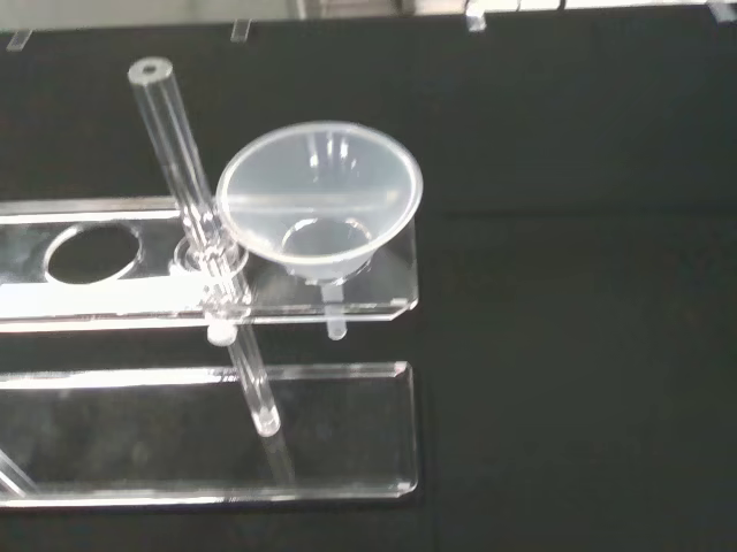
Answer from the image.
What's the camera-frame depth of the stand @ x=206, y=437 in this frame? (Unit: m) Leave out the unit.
0.474
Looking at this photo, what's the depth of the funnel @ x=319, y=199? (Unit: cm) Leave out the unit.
33.9
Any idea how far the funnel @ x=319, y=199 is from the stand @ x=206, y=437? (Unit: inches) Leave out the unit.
8.5
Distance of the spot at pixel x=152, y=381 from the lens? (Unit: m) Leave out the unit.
0.505
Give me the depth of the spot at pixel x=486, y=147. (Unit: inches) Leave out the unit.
26.1
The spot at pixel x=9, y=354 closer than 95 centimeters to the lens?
Yes.
